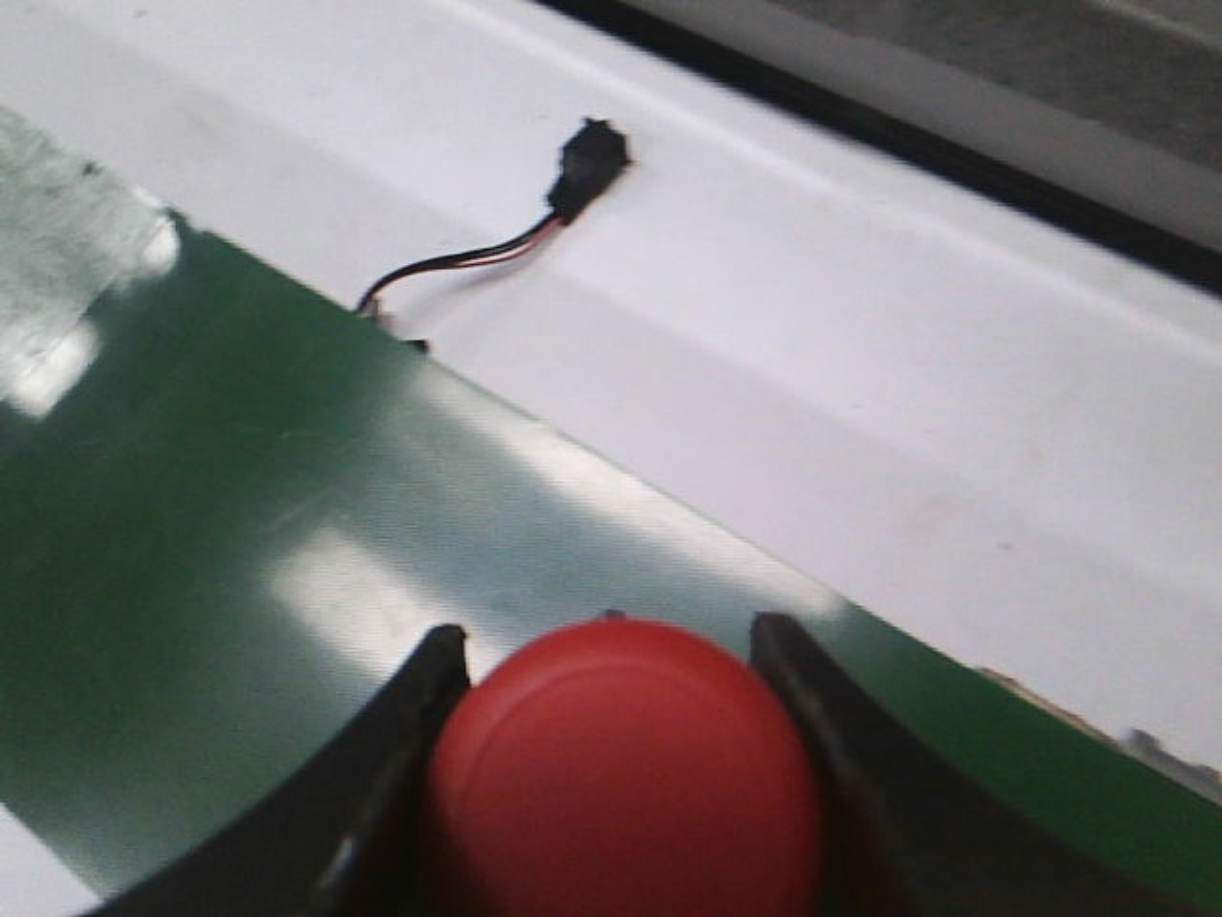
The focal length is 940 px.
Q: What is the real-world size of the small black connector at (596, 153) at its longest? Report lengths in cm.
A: 3.7
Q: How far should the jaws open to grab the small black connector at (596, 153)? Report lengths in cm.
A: 2.1
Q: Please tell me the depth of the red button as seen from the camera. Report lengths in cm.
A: 8.2
